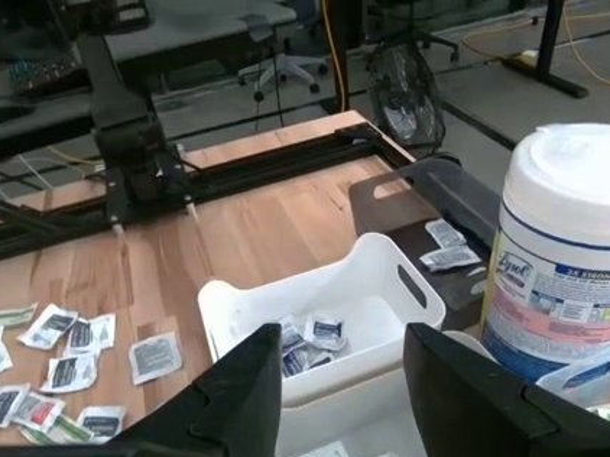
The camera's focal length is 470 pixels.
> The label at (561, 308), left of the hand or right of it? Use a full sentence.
Horizontally, the label at (561, 308) is offset from the gripper to the right.
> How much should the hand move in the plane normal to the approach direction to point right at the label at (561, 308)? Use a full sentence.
The sideways and vertical offset from the gripper's axis to the label at (561, 308) is 6.4 in to the right and 3.3 in down.
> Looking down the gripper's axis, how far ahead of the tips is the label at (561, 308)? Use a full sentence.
To be level with the label at (561, 308), the gripper must still advance 7.3 in.
